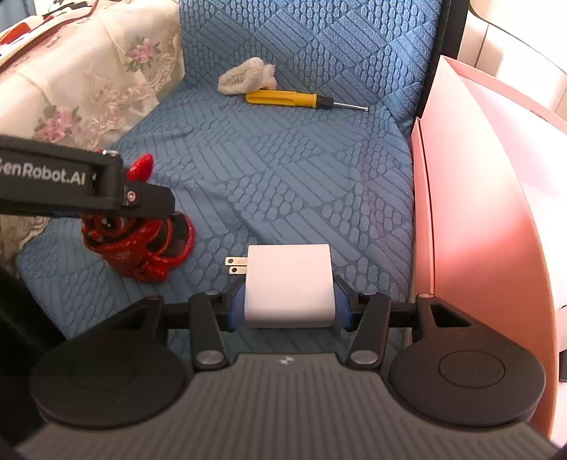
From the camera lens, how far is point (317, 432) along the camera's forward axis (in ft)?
0.120

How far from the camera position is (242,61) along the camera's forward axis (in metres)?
0.304

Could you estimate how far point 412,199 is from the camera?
0.739ft

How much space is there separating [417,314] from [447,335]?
0.70 inches

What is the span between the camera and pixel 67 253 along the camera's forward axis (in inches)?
7.81

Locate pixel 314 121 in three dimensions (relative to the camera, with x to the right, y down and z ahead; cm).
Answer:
(2.9, -12.1, 28.8)

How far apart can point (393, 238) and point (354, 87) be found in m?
0.205

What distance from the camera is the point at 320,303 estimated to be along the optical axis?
0.378ft

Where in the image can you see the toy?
(141, 243)

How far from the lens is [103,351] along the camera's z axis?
0.050m

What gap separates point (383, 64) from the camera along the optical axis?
255 mm

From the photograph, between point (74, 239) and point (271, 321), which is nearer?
point (271, 321)

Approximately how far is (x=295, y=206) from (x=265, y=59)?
0.223m

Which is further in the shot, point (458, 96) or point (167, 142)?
point (167, 142)

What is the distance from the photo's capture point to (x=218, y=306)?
0.092m

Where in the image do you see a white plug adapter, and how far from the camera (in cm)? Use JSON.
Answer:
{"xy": [289, 285], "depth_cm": 12.1}

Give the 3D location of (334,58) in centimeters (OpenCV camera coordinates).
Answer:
(5.6, -20.4, 27.1)

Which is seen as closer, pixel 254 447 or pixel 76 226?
pixel 254 447

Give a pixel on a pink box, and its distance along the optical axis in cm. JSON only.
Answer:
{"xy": [488, 197], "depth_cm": 10.7}

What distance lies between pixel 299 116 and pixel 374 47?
0.127 meters
